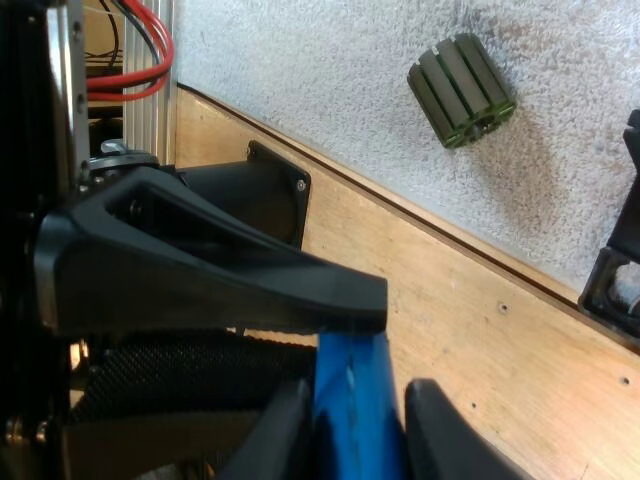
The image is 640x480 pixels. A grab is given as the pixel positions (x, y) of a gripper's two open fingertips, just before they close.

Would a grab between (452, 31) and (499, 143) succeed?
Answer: Yes

